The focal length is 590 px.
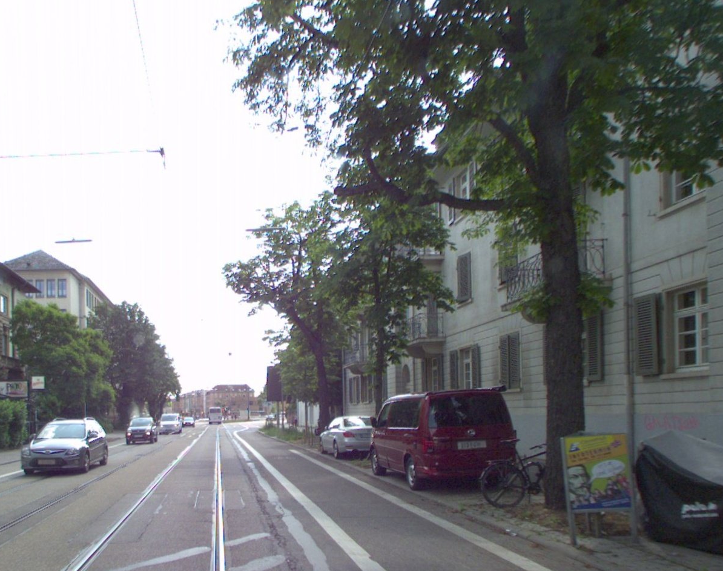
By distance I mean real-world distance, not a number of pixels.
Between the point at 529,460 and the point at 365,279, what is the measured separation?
8684mm

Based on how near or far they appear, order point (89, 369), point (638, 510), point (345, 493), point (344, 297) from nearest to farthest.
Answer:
point (638, 510) → point (345, 493) → point (344, 297) → point (89, 369)

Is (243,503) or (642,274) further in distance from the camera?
(642,274)

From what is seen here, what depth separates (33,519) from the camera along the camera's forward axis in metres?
7.33

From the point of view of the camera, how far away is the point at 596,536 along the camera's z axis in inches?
292

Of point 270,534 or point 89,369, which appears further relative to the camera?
point 89,369

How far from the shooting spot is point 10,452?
2505 centimetres

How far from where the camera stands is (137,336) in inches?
2531

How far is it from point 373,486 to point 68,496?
21.2 feet

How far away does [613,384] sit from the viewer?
15.5 meters

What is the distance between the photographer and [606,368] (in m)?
15.7

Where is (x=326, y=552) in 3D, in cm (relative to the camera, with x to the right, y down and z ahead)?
(-34, 281, 607)

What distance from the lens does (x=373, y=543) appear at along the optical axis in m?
6.85

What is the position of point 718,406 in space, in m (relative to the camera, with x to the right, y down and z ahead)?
(6.13, 2.29, 12.28)

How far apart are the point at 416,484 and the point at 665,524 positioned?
17.5ft

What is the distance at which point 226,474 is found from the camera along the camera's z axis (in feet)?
47.3

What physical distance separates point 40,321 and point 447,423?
36.5m

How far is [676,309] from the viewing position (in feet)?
54.7

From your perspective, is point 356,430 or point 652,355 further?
point 356,430

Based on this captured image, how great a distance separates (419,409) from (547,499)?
3.42 metres

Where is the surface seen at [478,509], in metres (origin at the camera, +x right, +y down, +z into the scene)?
(1.79, 3.44, 9.45)

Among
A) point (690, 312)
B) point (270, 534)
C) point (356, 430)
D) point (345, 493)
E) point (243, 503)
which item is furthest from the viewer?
point (356, 430)

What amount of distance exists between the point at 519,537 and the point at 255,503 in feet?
13.5
